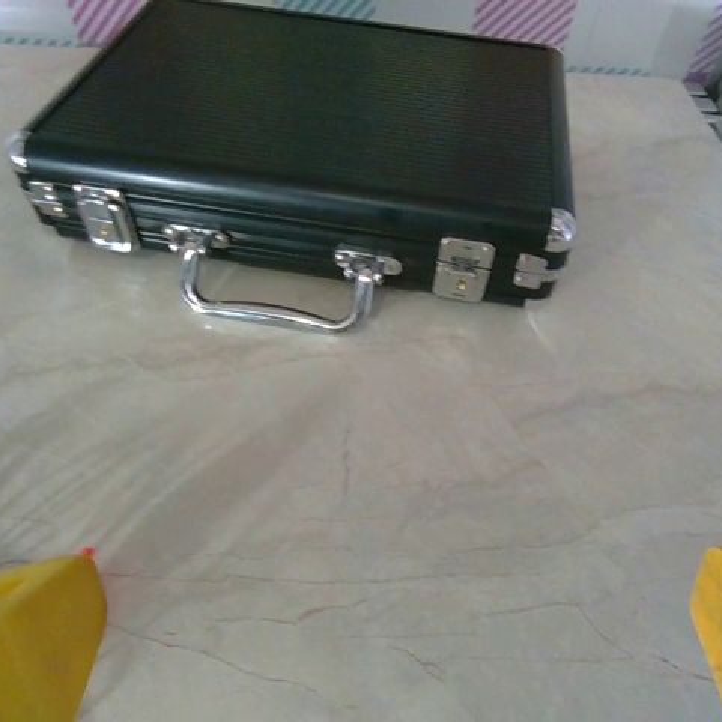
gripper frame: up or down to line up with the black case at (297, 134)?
up
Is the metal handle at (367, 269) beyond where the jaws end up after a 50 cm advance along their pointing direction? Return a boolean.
False
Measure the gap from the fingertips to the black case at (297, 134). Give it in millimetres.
281
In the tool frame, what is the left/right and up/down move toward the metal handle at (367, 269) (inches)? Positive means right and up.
(-0.5, -0.8)
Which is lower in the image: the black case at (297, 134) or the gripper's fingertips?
The gripper's fingertips
